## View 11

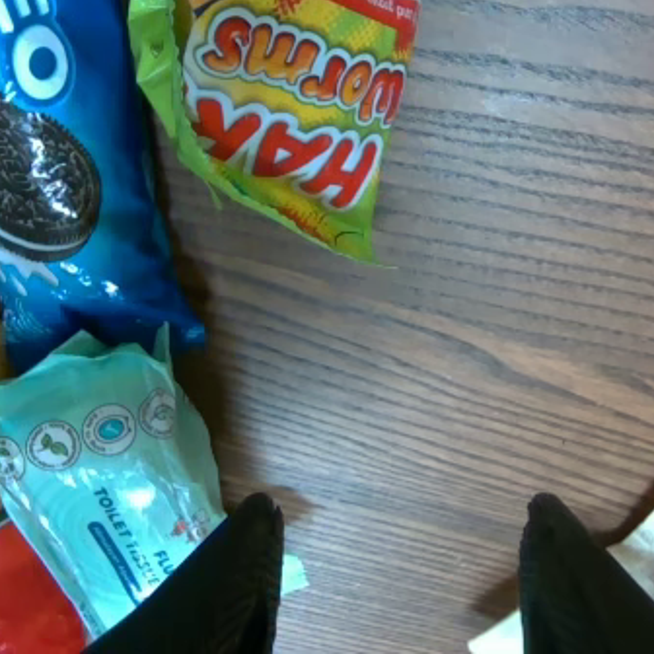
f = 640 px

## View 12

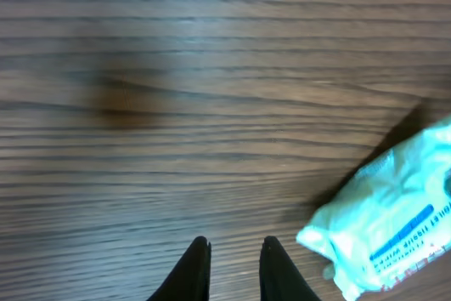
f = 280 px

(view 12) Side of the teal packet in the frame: right.
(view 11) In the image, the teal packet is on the left.
